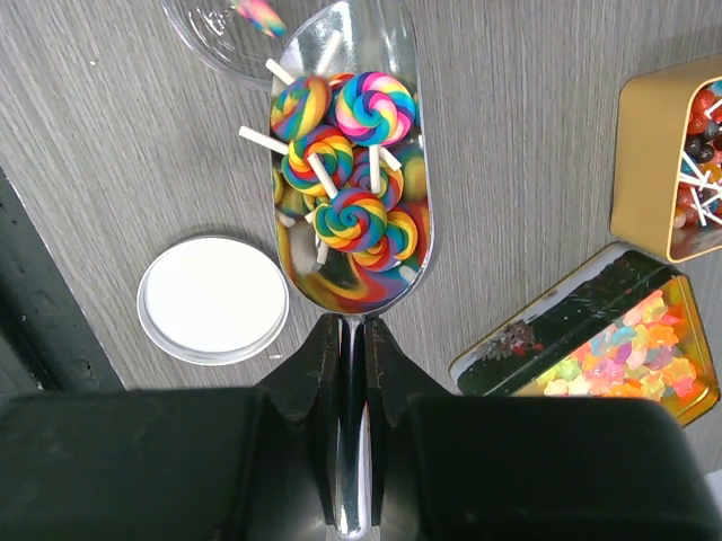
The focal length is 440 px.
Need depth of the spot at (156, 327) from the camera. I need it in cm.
26
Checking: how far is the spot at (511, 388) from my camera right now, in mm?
295
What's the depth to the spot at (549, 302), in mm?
327
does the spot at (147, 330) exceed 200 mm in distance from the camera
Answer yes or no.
Yes.
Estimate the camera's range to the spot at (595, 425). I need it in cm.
3
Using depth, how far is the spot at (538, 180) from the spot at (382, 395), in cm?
26
